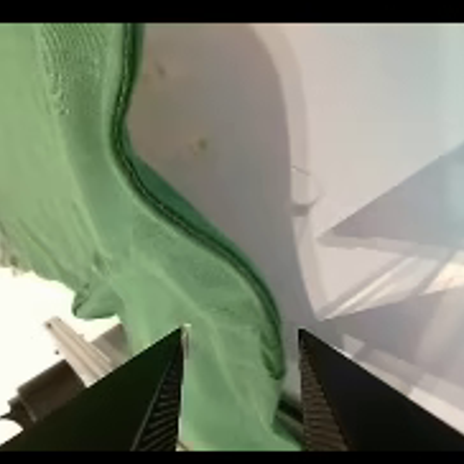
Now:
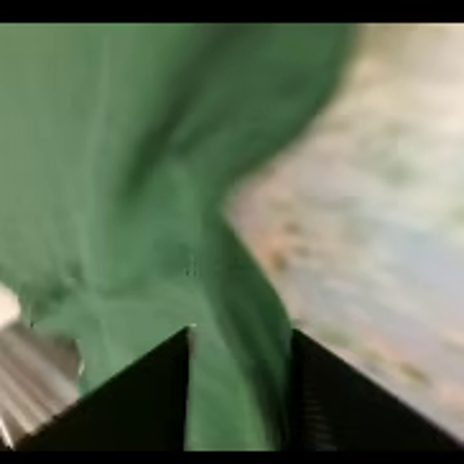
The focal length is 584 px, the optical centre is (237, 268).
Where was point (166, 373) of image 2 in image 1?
on the gripper
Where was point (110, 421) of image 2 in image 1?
on the gripper
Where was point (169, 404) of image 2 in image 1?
on the gripper
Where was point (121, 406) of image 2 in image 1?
on the gripper
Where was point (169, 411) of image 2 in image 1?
on the gripper
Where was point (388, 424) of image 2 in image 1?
on the gripper
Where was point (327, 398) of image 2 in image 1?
on the gripper
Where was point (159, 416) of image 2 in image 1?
on the gripper
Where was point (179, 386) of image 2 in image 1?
on the gripper
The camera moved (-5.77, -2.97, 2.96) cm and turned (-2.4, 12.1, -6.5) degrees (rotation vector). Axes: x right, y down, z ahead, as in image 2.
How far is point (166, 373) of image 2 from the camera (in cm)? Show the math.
Match in image 1: it moves with the camera, so can't triangulate
Estimated depth ≈ 16.0 cm
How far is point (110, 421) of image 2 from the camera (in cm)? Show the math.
Match in image 1: it moves with the camera, so can't triangulate
Estimated depth ≈ 13.1 cm
